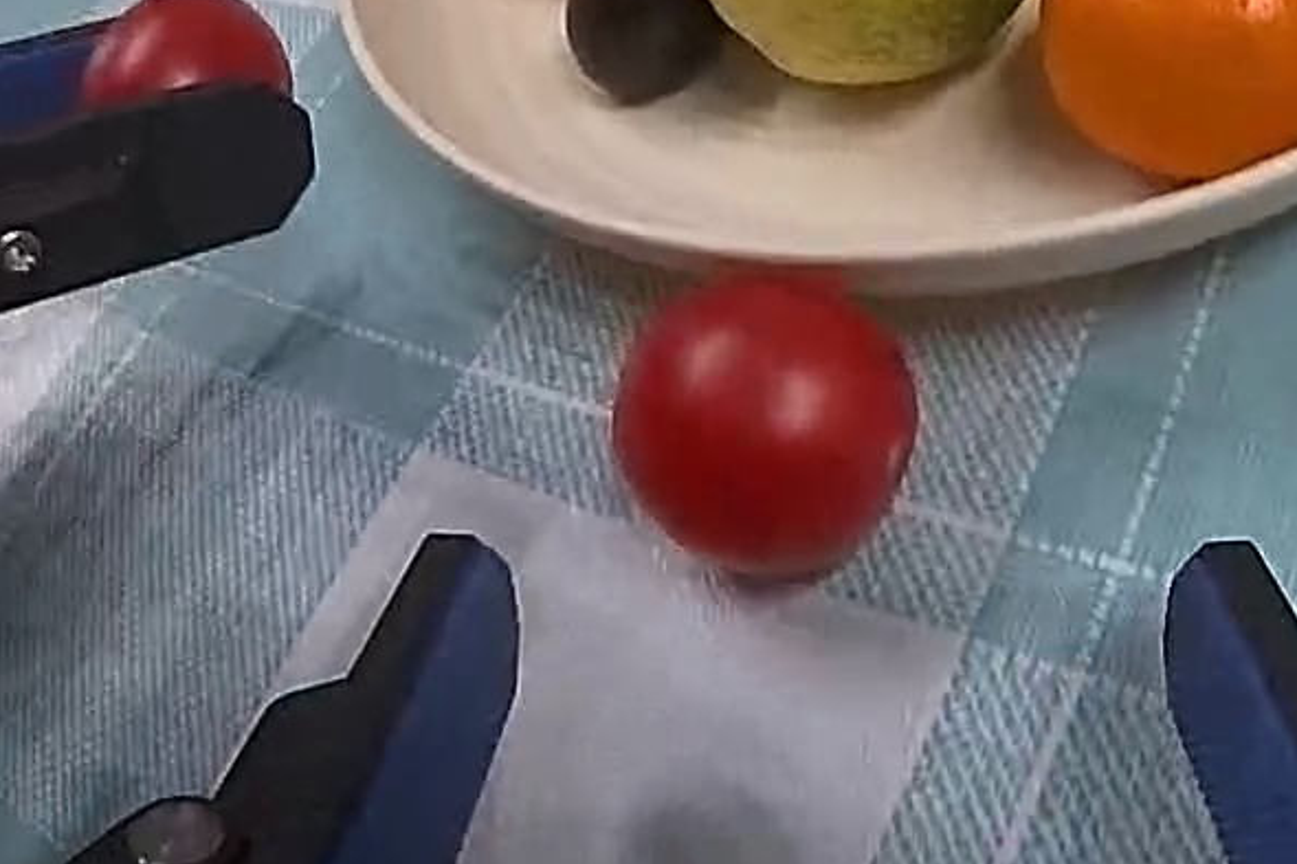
(1) Going by the picture, should the orange seen at 1205,18 be shifted left or right to make it more off-centre?
Solution: right
(2) If this photo were turned upside down, would the red tomato seen at 766,414 show up to the left or right of the orange seen at 1205,18?
Solution: right
(3) When adding a border on one side to centre the cream plate seen at 937,185, which side gets the border, left or right?
Solution: right
(4) Starting from the middle of the photo, should the arm slide right or left to avoid the cream plate seen at 937,185?
Solution: left
